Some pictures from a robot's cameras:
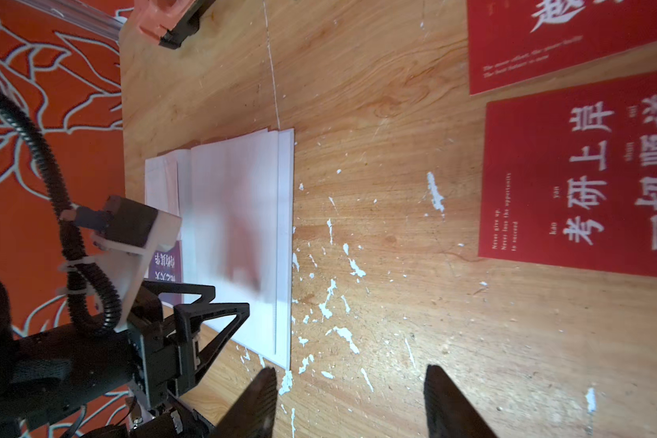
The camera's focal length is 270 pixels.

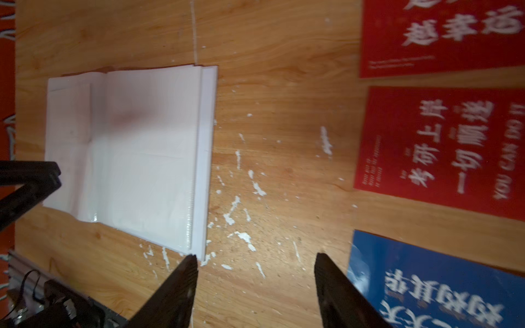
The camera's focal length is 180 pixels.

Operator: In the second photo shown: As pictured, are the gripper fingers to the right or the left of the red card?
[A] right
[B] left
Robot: [B] left
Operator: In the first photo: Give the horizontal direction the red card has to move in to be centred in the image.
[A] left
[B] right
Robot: [A] left
